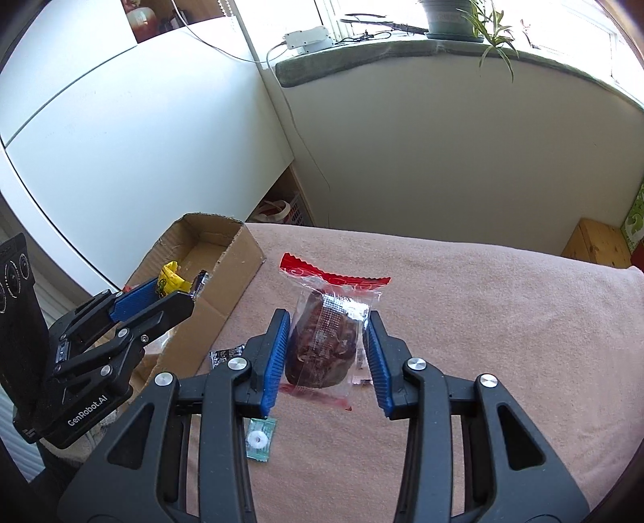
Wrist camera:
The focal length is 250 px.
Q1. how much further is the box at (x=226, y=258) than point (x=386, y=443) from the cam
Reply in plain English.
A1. The additional distance from the camera to the box at (x=226, y=258), beyond point (x=386, y=443), is 10.2 cm.

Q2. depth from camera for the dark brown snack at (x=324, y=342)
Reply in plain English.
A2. The dark brown snack at (x=324, y=342) has a depth from the camera of 10.3 cm.

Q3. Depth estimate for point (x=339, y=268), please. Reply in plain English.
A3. From the viewpoint of this photo, point (x=339, y=268) is 28.0 cm away.

